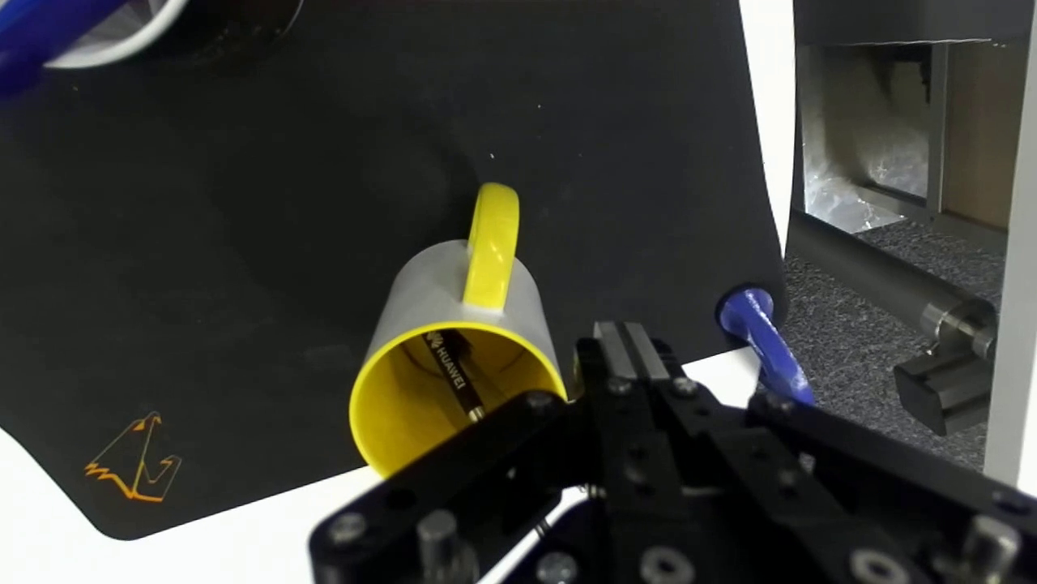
### How far back from the lens is the handle near (495,220) (cm)? No need to be exact. Say it as you would aloud.
twenty-two centimetres

